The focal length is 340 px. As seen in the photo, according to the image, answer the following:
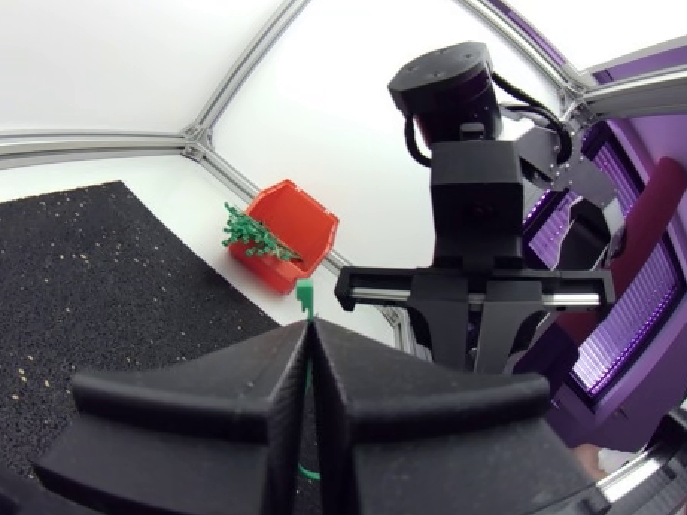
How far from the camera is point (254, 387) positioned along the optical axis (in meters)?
0.048

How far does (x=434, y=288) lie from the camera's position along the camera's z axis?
0.169 m

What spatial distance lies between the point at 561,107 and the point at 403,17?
0.468 metres

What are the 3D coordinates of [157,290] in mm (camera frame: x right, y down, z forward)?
(-212, 41, 345)

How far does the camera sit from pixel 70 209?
0.314 m

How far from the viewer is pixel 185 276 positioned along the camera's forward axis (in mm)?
405

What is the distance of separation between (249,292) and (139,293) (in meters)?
0.200

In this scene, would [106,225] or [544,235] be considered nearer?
[106,225]

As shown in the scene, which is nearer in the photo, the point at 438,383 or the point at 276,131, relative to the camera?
the point at 438,383

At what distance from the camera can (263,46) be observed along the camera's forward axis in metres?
0.687

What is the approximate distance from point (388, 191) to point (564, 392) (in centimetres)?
306.7

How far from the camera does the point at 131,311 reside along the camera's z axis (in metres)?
0.293

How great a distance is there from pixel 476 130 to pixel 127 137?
611 mm

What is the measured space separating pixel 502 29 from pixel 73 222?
952mm

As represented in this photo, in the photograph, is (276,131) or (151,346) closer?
(151,346)

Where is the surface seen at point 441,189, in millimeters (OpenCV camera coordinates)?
(44, -29, 143)

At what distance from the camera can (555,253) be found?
2.409 metres

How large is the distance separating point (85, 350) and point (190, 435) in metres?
0.274

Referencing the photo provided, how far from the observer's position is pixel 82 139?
395 millimetres

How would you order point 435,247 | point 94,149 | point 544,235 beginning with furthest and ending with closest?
point 544,235 > point 94,149 > point 435,247

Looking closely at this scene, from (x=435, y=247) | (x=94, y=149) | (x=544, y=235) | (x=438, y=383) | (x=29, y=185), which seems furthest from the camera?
(x=544, y=235)

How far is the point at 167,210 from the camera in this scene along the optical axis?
0.506 m

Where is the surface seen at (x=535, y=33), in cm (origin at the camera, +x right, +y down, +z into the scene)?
(48.4, -52.1, 58.4)
